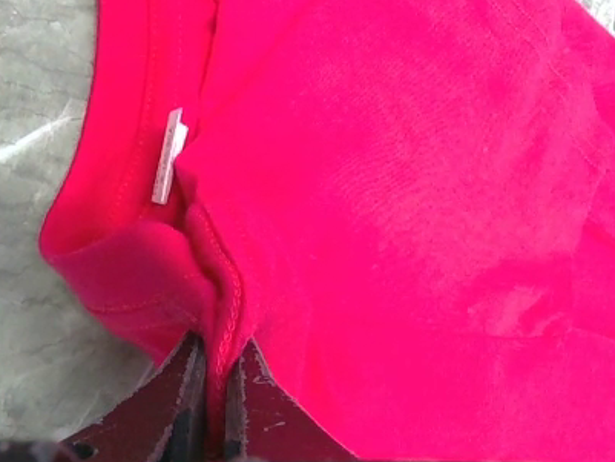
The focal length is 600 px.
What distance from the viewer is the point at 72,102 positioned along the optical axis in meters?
0.175

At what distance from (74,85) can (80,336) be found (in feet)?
0.250

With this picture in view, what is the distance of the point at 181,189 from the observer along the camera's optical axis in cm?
19.2

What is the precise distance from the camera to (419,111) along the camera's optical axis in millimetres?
249

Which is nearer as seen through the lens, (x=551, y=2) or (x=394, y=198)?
(x=394, y=198)

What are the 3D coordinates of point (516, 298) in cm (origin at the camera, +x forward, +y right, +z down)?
(28.4, 9.5, 3.1)

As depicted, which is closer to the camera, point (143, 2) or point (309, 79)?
point (143, 2)

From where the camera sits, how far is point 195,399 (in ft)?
0.320

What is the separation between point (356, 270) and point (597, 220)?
0.160 m

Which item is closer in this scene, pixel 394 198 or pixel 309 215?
pixel 309 215

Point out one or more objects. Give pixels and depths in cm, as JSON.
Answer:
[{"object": "pink-red t-shirt", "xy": [404, 160], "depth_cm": 24.5}, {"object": "neckline", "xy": [129, 100], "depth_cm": 18.2}]

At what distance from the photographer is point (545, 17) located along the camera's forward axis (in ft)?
0.916

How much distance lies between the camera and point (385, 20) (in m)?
0.236

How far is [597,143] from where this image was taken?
0.311m

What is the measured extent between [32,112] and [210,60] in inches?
2.33

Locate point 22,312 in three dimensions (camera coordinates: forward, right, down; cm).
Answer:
(16.9, -8.4, 2.4)

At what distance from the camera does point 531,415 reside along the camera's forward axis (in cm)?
31.0

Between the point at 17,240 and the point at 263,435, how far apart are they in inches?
4.70
